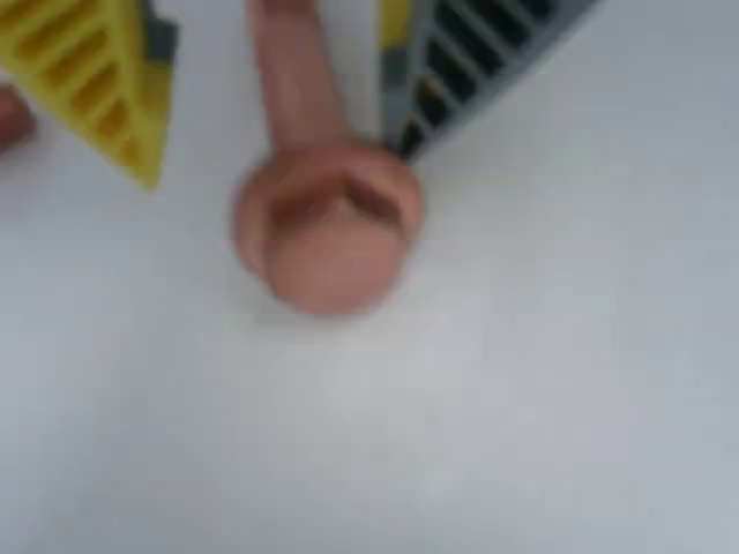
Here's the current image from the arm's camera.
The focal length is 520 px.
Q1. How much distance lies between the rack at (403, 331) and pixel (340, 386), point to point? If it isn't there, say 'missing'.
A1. missing

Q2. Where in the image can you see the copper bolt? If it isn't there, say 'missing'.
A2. (328, 237)

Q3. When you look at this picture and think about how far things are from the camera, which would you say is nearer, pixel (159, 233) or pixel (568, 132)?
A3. Pixel (159, 233) is the nearer one.

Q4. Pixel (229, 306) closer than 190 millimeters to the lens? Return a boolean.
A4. true

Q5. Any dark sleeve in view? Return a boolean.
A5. false

